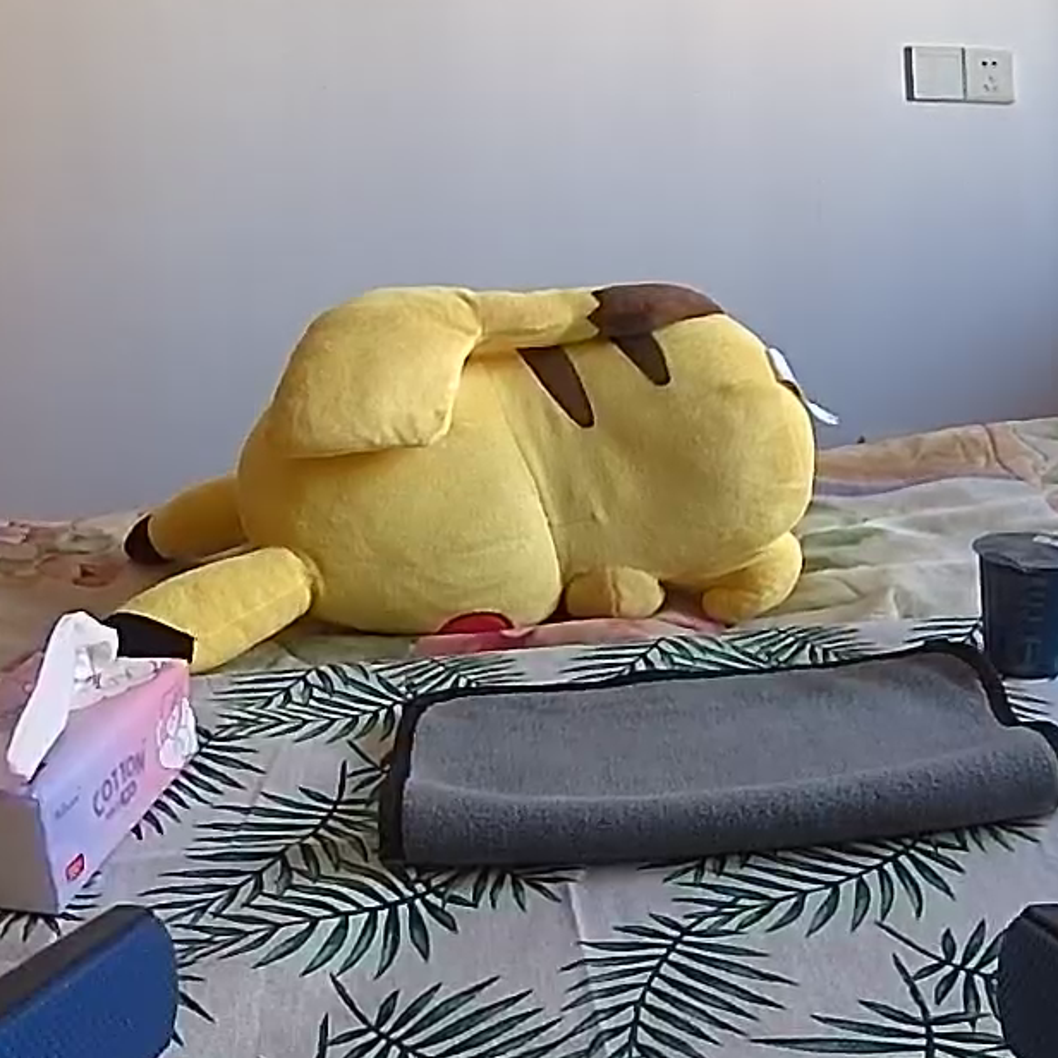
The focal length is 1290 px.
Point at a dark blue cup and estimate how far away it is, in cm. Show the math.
Location: (1033, 601)
Edge pixels: (1032, 533), (1045, 678)
Span in pixels = √((1045 − 1032)² + (678 − 533)²) = 146 px
Real span ≈ 7.9 cm
Depth = focal length × real span ÷ span in pixels = 1290 × 7.9 ÷ 146 = 69.8 cm
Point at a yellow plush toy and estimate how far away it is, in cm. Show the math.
Location: (535, 464)
Edge pixels: (459, 288), (485, 615)
Span in pixels = √((485 − 459)² + (615 − 288)²) = 328 px
Real span ≈ 21.6 cm
Depth = focal length × real span ÷ span in pixels = 1290 × 21.6 ÷ 328 = 85.0 cm
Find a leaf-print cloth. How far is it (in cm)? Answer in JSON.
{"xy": [569, 1031], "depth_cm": 40.4}
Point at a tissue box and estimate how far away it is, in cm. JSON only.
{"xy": [54, 790], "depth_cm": 46.9}
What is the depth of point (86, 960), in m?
0.12
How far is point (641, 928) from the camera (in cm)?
46.3
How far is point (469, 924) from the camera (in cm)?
46.9
